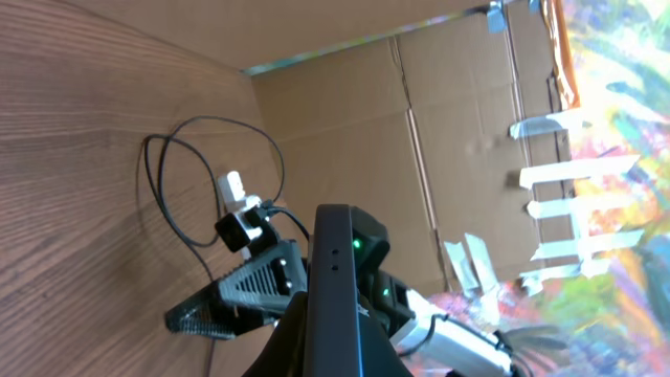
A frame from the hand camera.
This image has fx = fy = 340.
larger camera distance the spot at pixel (284,329) or the spot at pixel (443,128) = spot at pixel (443,128)
depth at the spot at pixel (394,184) (millimetres) = 1035
depth order the spot at pixel (109,230) vs the spot at pixel (634,246) - farther = spot at pixel (634,246)
3D distance between the spot at pixel (634,246) and the spot at pixel (414,283) (millimetres) = 667
farther one between the spot at pixel (22,67) and the spot at pixel (414,283) = spot at pixel (414,283)
